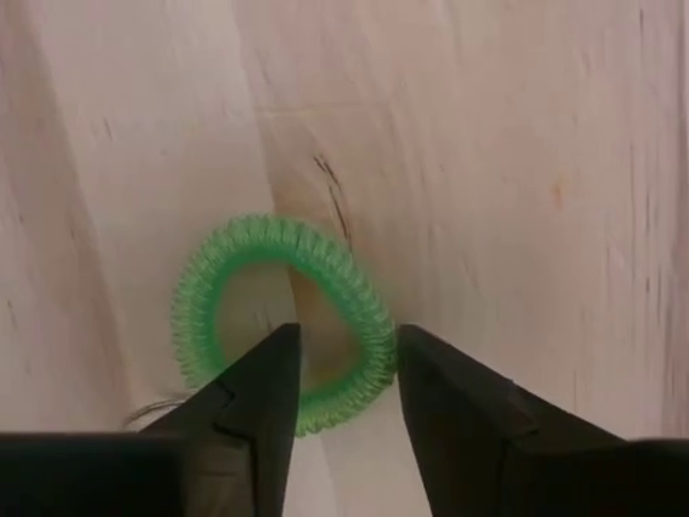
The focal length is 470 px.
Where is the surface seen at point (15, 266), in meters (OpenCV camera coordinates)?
(-0.071, 0.002, 0.095)

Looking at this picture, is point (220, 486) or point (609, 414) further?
point (609, 414)

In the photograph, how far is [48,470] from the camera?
0.032 metres

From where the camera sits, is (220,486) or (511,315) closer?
(220,486)

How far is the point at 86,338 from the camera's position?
0.099 metres

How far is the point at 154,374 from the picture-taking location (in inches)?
3.97

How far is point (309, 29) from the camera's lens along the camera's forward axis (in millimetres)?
91

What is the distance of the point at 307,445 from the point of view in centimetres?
10.7

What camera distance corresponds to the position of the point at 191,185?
9.5 cm

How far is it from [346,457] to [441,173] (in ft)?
0.223

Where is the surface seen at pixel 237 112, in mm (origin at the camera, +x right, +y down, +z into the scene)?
(-22, -29, 93)

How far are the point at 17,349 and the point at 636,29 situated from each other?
0.147 metres

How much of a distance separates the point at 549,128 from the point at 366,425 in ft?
0.248

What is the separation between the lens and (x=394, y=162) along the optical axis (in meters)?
0.098

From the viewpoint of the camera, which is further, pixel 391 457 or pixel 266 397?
pixel 391 457

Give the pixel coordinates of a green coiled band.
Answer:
[366, 313]

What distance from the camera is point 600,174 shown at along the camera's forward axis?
102 mm
